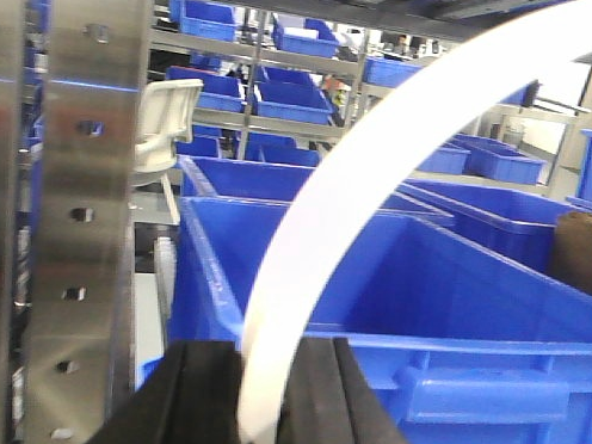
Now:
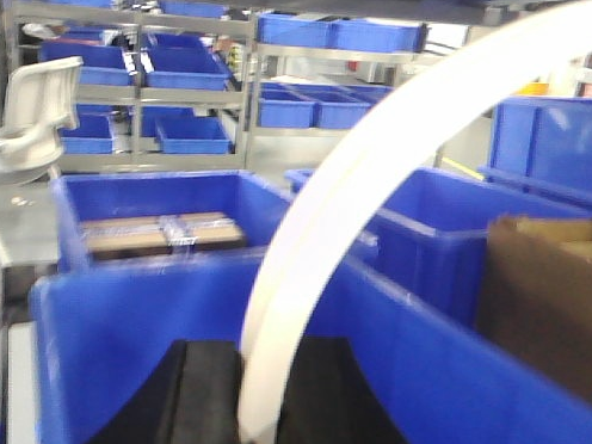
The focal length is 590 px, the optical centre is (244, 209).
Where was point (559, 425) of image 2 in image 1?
[575, 309]
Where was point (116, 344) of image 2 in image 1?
[232, 255]
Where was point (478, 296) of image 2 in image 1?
hidden
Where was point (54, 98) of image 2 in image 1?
[176, 113]
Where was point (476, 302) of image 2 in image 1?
hidden
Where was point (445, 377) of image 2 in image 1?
[494, 293]
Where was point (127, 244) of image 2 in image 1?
hidden
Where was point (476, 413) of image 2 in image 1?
[515, 316]
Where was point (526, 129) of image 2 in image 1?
out of view
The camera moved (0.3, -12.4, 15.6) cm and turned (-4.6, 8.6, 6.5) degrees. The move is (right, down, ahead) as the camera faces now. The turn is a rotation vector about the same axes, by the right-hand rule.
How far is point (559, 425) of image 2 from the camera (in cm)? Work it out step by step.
In image 1: (575, 309)
Lens distortion: small
Corrected for the turn = (575, 309) rotated by (4.6, -8.6, -6.5) degrees = (471, 225)
Parallax in y = 225 − 425 = -200 px
Pixels from centre = 225 − 209 = 16 px
Depth = (focal length × move down − pixels from centre × move ahead) / parallax = (590 × (-12.4) − 16 × 15.6) / (-200) = (-7316 − 249.6) / (-200) = -7565.6 / (-200) = 37.8 cm
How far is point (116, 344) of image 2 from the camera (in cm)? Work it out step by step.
In image 1: (232, 255)
Lens distortion: small
Corrected for the turn = (232, 255) rotated by (4.6, -8.6, -6.5) degrees = (145, 214)
Parallax in y = 214 − 344 = -130 px
Pixels from centre = 214 − 209 = 5 px
Depth = (focal length × move down − pixels from centre × move ahead) / parallax = (590 × (-12.4) − 5 × 15.6) / (-130) = (-7316 − 78) / (-130) = -7394 / (-130) = 56.9 cm
